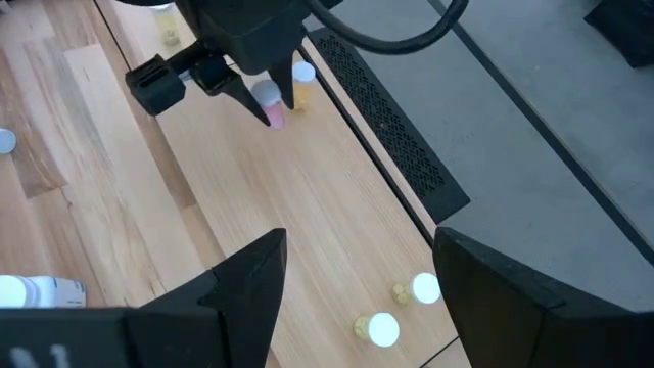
**Which side of the small white-capped yellowish medicine bottle near (x=302, y=67) is the white bottle near (x=39, y=291) on, right or left?
[A] right
[B] left**
[B]

**If I tell someone standing where the camera is to look right of the white bottle near (x=39, y=291) to find the small white-capped yellowish medicine bottle near (x=302, y=67), is that correct advice?
[A] yes
[B] no**
[A]

**If the photo is rotated 90 degrees clockwise, which ends up farther left: the small white-capped yellowish medicine bottle near (x=302, y=67) or the white bottle near (x=39, y=291)?
[A] the white bottle
[B] the small white-capped yellowish medicine bottle**
[A]

**Suppose a hand presses on the camera-view right side of the pink-pill bottle near (x=267, y=92) and shoves it sideways; will the pink-pill bottle near (x=267, y=92) go away from the gripper or toward the gripper?
[A] away from the gripper
[B] toward the gripper**
[A]

